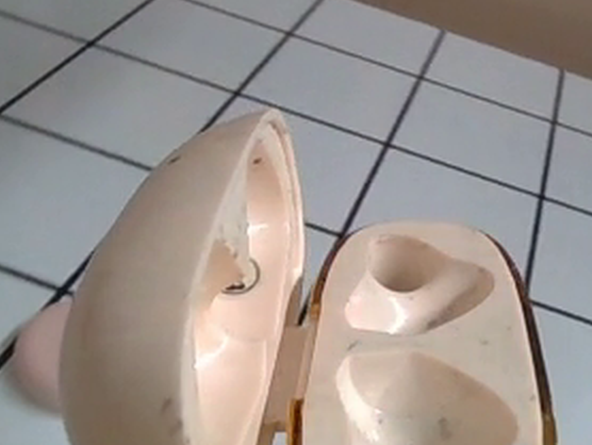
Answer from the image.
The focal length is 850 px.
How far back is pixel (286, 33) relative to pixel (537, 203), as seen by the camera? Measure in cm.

My estimate is 11.5 cm.

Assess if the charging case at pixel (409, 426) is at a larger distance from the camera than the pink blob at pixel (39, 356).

Nope.

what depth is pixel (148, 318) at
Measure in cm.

The depth is 6.3 cm.

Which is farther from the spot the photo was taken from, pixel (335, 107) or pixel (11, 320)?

pixel (335, 107)

